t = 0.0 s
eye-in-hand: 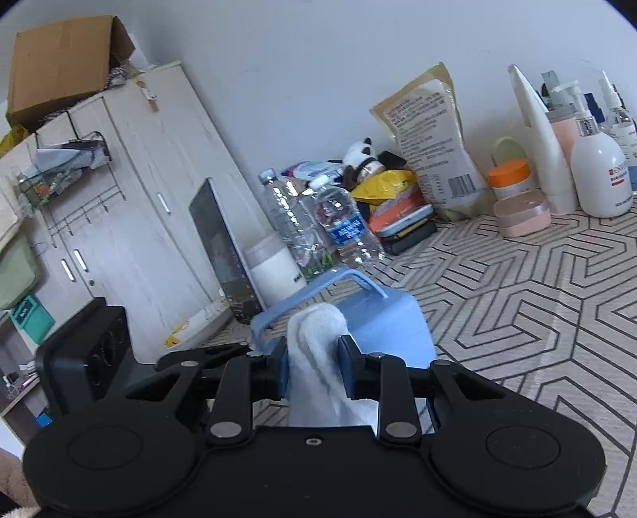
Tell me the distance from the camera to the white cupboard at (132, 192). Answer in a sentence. Seen from the camera, the white cupboard at (132, 192) lies at a depth of 90.8 cm.
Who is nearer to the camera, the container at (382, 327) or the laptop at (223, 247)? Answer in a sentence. Of the two, the container at (382, 327) and the laptop at (223, 247), the one nearest the camera is the container.
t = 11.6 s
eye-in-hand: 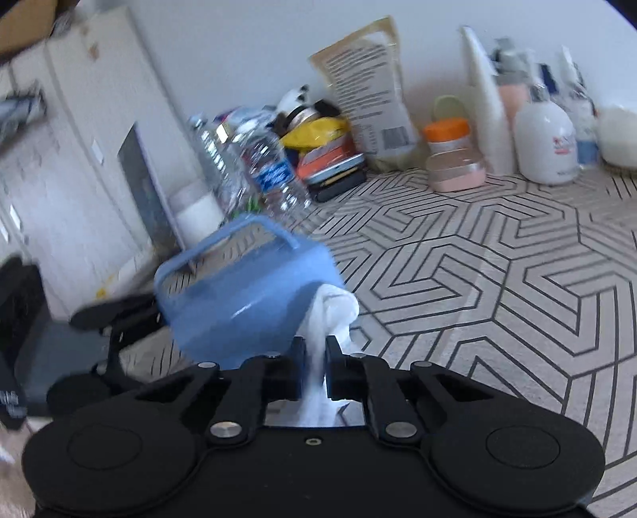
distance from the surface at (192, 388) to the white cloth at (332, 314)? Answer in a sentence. The estimated distance from the white cloth at (332, 314) to the surface at (192, 388) is 8.2 cm.
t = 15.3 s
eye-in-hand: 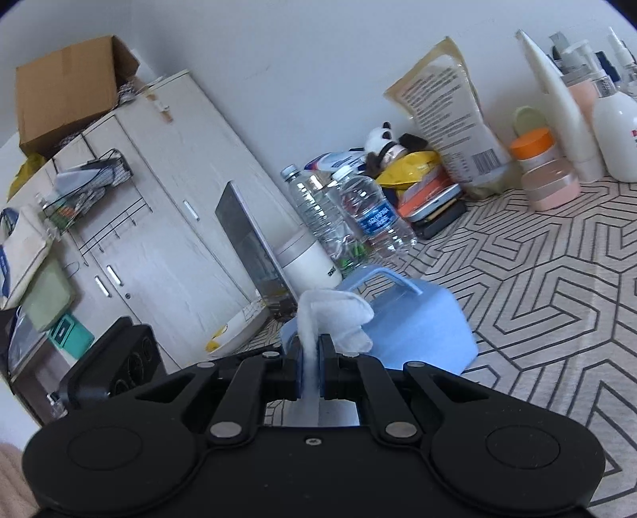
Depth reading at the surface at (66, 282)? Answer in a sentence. The surface at (66, 282) appears at a camera distance of 79.3 cm.
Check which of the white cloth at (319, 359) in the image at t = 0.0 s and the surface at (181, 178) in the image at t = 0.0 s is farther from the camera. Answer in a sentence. Of the white cloth at (319, 359) in the image at t = 0.0 s and the surface at (181, 178) in the image at t = 0.0 s, the camera is farther from the surface at (181, 178) in the image at t = 0.0 s.
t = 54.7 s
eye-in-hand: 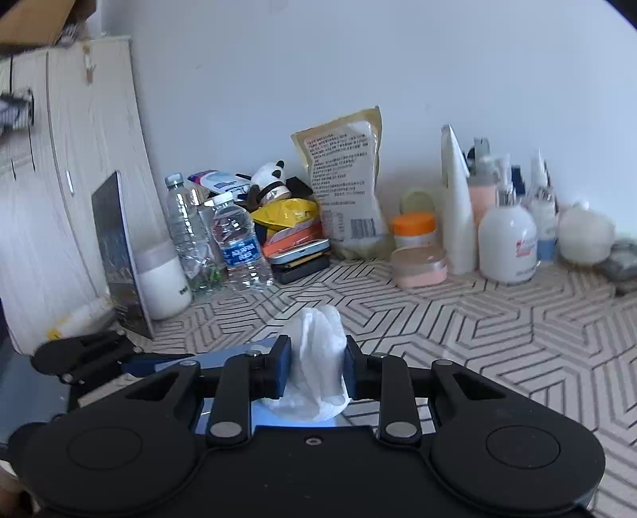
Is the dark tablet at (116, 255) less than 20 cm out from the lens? No
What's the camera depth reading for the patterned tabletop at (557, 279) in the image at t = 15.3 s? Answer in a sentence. The patterned tabletop at (557, 279) in the image at t = 15.3 s has a depth from the camera of 16.9 cm.
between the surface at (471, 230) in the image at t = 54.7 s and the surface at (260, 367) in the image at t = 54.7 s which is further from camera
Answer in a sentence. From the camera's viewpoint, the farther of the surface at (471, 230) in the image at t = 54.7 s and the surface at (260, 367) in the image at t = 54.7 s is the surface at (471, 230) in the image at t = 54.7 s.
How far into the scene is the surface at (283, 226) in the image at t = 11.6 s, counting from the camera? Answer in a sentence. The camera sees the surface at (283, 226) in the image at t = 11.6 s at a depth of 42.2 cm.
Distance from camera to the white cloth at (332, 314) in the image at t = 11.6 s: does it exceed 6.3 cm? Yes
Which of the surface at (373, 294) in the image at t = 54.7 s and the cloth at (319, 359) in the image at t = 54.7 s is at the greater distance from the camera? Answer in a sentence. Of the surface at (373, 294) in the image at t = 54.7 s and the cloth at (319, 359) in the image at t = 54.7 s, the camera is farther from the surface at (373, 294) in the image at t = 54.7 s.
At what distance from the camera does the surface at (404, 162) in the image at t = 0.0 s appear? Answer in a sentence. The camera is separated from the surface at (404, 162) in the image at t = 0.0 s by 54.4 cm.
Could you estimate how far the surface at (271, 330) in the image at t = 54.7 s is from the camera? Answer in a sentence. Along the camera's viewing axis, the surface at (271, 330) in the image at t = 54.7 s is 33.6 cm out.
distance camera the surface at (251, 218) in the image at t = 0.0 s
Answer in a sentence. The camera sees the surface at (251, 218) in the image at t = 0.0 s at a depth of 116.4 cm.
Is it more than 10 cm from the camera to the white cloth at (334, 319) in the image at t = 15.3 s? Yes
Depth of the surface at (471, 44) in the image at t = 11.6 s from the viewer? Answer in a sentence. Seen from the camera, the surface at (471, 44) in the image at t = 11.6 s lies at a depth of 19.5 cm.
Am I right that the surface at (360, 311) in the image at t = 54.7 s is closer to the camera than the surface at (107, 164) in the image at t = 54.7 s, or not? Yes
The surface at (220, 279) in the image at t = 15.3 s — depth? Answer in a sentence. From the lens, the surface at (220, 279) in the image at t = 15.3 s is about 107.2 cm away.
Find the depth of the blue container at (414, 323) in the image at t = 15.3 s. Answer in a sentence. Looking through the camera, the blue container at (414, 323) in the image at t = 15.3 s is about 15.3 cm away.
